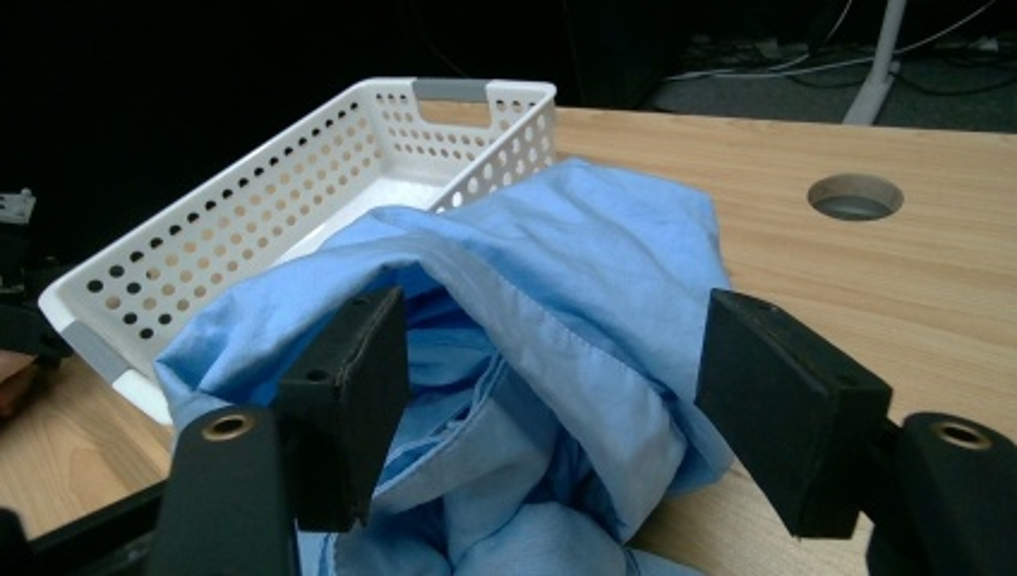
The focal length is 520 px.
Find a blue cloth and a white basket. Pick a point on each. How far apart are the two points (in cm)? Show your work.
Blue cloth: at (560, 274), depth ≈ 16.0 cm
White basket: at (360, 157), depth ≈ 46.8 cm
Gap in the image plane ≈ 18.6 cm
Depth gap = 46.8 − 16.0 = 30.8 cm
Total distance = √(gap in the image plane² + depth gap²) = √(18.6² + 30.8²) = 36.0 cm
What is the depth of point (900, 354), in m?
0.239
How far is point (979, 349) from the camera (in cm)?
23.1
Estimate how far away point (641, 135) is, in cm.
43.4
